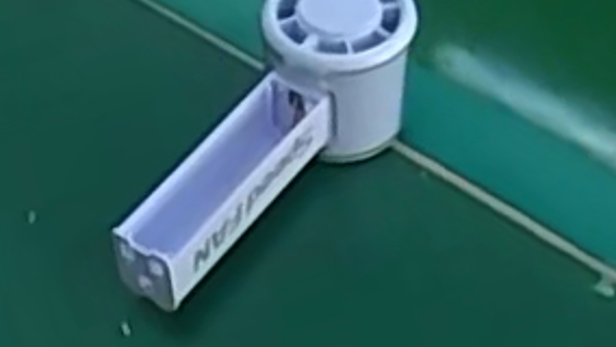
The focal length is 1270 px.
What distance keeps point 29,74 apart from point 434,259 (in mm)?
197

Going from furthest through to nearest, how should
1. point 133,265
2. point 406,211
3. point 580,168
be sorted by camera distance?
1. point 580,168
2. point 406,211
3. point 133,265

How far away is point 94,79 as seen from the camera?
54.2 centimetres

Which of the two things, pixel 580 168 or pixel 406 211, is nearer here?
pixel 406 211

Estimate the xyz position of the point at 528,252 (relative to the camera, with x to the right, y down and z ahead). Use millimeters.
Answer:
(84, 30, 492)

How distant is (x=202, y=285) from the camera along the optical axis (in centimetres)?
47.5

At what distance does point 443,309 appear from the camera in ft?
1.558

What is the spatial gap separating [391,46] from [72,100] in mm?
142

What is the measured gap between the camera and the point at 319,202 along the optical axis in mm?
507

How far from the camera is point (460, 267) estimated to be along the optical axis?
488mm

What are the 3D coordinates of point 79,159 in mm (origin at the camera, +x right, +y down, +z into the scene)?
(-94, -6, 518)

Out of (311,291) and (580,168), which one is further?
(580,168)

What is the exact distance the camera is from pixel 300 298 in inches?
18.84

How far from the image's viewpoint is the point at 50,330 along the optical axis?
18.62 inches

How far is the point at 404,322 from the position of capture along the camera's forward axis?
470mm

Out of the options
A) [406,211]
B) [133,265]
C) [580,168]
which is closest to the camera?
[133,265]

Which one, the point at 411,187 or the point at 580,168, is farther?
the point at 580,168

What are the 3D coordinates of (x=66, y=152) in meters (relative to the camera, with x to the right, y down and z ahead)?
(-0.099, -0.009, 0.519)

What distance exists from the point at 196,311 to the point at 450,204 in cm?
11.1

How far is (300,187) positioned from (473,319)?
8.7cm

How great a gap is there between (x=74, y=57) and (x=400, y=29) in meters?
0.153

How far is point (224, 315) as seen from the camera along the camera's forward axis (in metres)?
0.476

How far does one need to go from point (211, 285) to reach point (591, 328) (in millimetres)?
140
